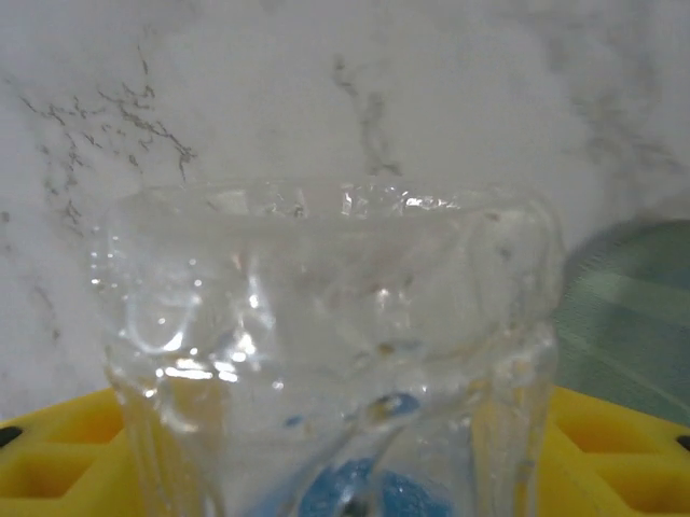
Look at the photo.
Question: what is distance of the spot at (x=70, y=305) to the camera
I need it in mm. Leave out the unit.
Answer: 145

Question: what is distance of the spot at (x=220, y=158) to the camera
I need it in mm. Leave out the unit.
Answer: 155

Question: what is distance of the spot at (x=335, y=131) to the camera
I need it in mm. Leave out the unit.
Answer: 169

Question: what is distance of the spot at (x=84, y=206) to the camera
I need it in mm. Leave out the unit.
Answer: 142

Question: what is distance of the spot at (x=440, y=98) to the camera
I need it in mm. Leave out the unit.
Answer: 182

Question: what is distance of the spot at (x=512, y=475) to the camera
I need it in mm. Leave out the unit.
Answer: 73

